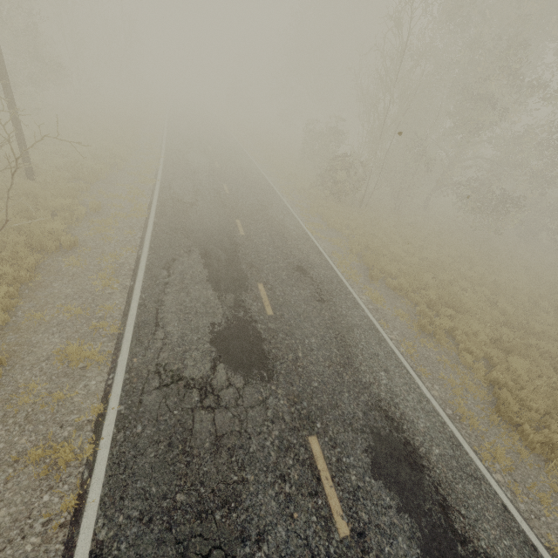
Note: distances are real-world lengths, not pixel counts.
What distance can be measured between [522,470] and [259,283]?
7.99 meters

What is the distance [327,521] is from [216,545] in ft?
5.65

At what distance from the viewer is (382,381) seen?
23.4 feet

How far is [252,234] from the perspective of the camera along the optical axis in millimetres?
12227

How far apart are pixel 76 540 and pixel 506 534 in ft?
22.9

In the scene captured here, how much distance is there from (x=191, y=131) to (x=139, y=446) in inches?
1185

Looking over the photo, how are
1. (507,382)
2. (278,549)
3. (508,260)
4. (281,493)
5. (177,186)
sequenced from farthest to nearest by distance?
(508,260) → (177,186) → (507,382) → (281,493) → (278,549)

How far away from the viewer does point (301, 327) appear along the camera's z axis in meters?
8.02

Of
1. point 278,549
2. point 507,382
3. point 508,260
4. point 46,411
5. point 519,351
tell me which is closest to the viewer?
point 278,549

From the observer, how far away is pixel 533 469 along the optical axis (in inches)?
250

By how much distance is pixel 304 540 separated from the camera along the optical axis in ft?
13.7

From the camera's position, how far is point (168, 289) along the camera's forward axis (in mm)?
8117

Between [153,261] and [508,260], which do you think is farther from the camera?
[508,260]

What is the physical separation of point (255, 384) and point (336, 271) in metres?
6.63

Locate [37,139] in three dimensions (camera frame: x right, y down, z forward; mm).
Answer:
(-13943, -8064, 16078)

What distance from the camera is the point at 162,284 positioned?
826 cm

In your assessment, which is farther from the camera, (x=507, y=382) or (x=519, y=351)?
(x=519, y=351)

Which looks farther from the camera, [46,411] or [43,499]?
[46,411]

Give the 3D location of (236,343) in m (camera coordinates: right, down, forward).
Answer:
(-1.06, 1.61, 7.00)

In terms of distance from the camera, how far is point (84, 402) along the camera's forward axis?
17.3ft

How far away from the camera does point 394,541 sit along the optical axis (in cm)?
442

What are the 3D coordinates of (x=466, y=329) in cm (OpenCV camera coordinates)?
(679, 182, 1012)
